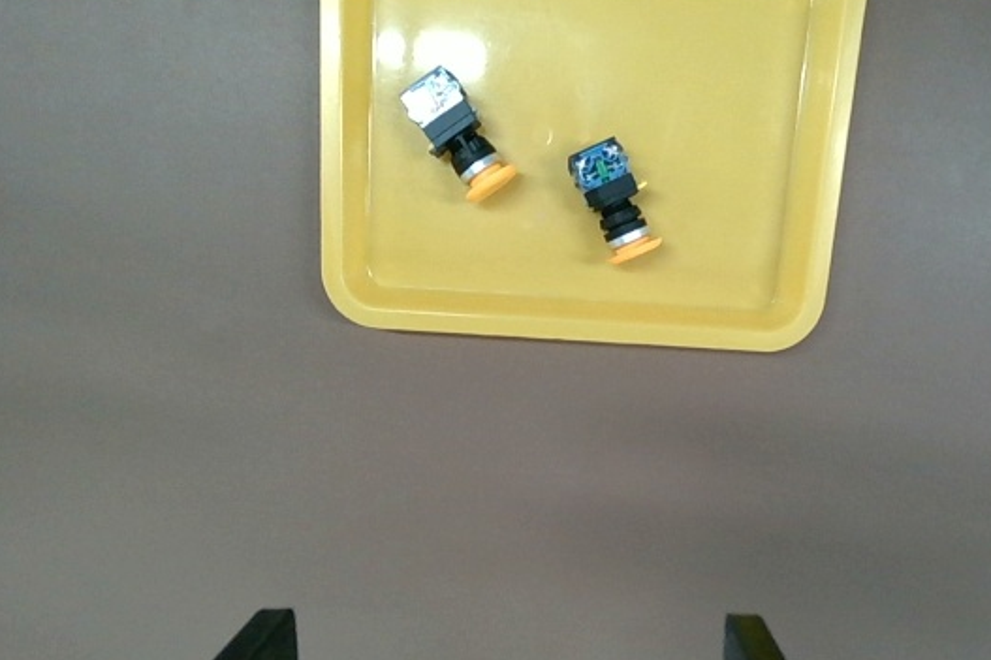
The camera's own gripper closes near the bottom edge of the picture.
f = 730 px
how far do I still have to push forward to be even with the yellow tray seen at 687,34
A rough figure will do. It's 34cm.
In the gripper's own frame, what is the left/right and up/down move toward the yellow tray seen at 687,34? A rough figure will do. Go 9cm to the right and 24cm up.
